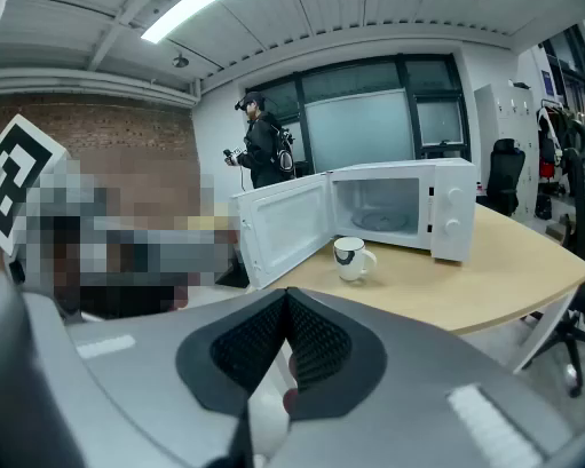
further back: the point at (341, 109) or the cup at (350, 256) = point at (341, 109)
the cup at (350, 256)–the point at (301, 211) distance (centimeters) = 20.4
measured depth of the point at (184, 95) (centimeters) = 194.4
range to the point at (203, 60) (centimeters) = 154.1
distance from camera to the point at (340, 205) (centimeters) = 64.1
